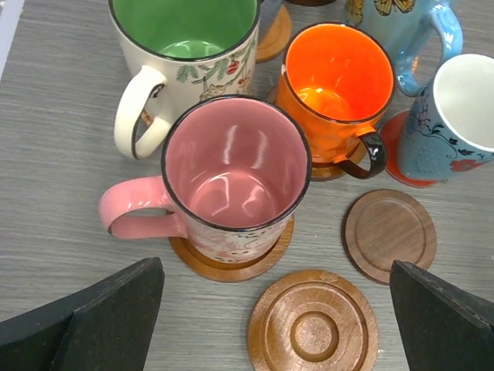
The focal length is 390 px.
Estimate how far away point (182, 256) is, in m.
0.323
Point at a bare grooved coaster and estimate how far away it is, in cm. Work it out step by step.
Position in the image: (313, 331)
Endpoints: (247, 338), (377, 338)
Apparent size = 377 − 247 = 130 px
True size ≈ 10.9 cm
Distance = focal length × true size / apparent size = 390 × 10.9 / 130 = 32.7 cm
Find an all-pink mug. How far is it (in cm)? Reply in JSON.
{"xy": [230, 185], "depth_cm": 32.6}
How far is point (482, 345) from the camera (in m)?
0.082
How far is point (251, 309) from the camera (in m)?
0.328
